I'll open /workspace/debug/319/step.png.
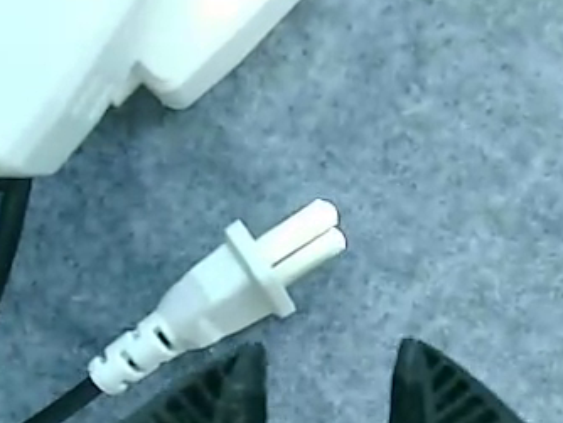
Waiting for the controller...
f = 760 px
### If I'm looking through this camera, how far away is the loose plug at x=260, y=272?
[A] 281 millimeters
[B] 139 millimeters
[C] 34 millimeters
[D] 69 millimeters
[B]

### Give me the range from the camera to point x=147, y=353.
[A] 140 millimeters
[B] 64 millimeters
[A]

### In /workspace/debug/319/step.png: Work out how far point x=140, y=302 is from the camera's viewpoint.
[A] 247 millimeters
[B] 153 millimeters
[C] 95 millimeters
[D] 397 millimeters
[B]

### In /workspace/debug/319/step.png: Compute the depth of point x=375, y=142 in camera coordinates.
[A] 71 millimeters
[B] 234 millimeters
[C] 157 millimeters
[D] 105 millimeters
[C]

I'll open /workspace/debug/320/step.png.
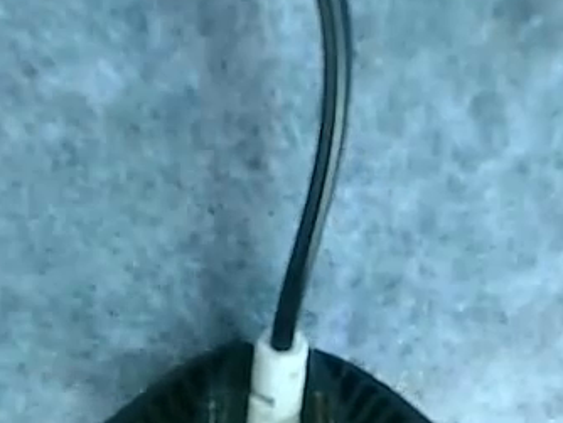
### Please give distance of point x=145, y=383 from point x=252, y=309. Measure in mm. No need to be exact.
22 millimeters

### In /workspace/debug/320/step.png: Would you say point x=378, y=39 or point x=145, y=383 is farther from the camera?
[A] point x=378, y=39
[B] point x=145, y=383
[B]

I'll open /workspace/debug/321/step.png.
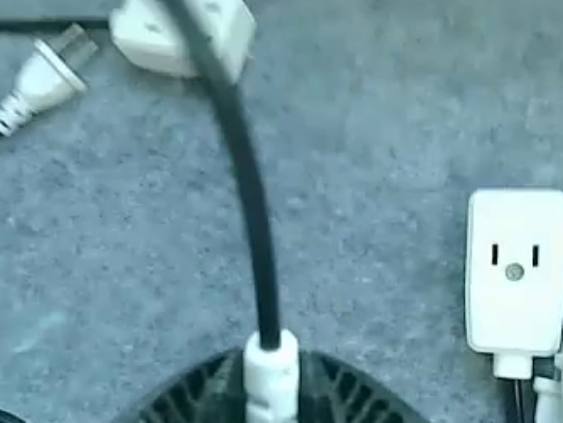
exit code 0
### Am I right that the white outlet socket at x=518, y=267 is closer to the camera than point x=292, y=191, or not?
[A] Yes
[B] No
[A]

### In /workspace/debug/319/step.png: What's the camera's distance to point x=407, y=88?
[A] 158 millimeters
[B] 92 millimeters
[A]

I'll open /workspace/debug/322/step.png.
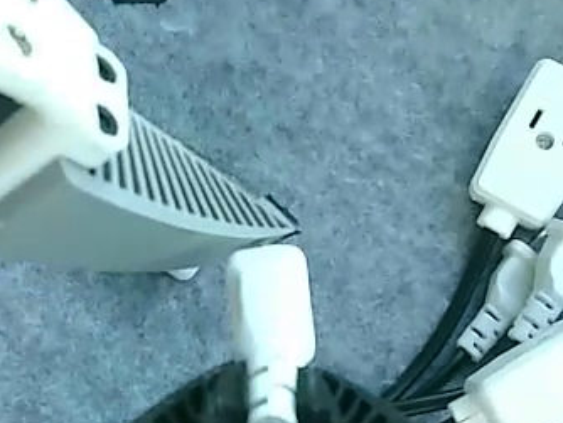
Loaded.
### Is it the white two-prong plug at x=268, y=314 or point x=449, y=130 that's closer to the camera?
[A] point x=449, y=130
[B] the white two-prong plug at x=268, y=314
[B]

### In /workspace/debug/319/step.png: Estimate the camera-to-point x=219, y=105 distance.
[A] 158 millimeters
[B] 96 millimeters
[A]

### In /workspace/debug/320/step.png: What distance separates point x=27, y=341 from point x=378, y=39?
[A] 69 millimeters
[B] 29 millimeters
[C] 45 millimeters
[A]

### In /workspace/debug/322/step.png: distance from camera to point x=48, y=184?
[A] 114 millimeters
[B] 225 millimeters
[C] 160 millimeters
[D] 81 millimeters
[A]

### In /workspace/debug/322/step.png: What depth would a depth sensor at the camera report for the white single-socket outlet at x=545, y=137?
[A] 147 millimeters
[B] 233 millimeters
[B]

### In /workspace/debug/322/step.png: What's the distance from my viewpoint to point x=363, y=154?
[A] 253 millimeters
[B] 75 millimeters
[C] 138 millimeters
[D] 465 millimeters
[A]

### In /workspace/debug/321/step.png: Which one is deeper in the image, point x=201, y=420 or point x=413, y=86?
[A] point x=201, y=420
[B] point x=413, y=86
[B]

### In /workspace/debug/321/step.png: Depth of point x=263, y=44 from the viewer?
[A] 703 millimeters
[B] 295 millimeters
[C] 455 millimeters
[B]

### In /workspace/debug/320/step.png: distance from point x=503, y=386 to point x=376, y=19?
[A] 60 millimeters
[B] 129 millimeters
[A]

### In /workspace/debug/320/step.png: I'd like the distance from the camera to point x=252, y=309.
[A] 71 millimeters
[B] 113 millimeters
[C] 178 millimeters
[B]

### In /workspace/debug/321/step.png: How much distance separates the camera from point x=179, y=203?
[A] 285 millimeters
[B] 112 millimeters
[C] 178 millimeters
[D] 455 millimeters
[A]

